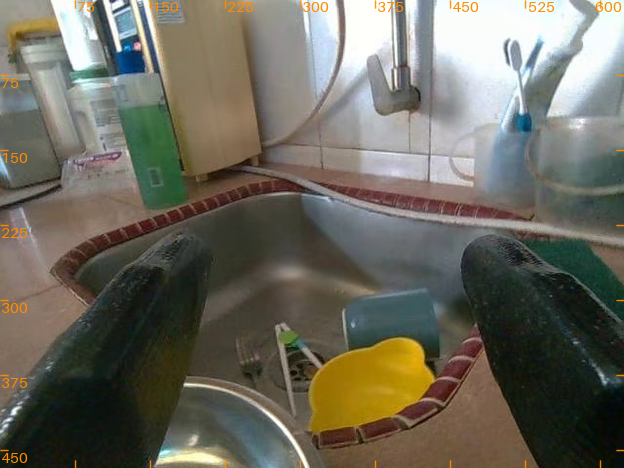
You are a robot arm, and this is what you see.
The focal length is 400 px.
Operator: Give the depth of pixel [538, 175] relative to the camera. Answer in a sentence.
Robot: The z-distance from the camera to pixel [538, 175] is 13.6 inches.
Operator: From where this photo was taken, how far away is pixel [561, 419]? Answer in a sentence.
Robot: The picture puts pixel [561, 419] at a depth of 2.5 inches.
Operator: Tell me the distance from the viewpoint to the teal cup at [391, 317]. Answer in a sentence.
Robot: The teal cup at [391, 317] lies at roughly 16.2 inches from the camera.
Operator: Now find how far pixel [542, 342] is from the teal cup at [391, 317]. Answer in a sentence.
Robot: The Euclidean distance from the teal cup at [391, 317] to pixel [542, 342] measures 13.9 inches.
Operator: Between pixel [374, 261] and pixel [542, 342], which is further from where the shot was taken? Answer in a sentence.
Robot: Seen from the camera, of pixel [542, 342] and pixel [374, 261] the further one is pixel [374, 261].
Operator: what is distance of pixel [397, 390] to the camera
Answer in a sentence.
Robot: The range from the camera to pixel [397, 390] is 14.4 inches.
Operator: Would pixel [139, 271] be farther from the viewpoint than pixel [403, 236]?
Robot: no
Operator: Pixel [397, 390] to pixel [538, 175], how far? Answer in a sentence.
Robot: The vector from pixel [397, 390] to pixel [538, 175] has a length of 9.2 inches.
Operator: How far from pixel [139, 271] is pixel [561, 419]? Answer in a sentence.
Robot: The direct distance between pixel [561, 419] and pixel [139, 271] works out to 3.0 inches.
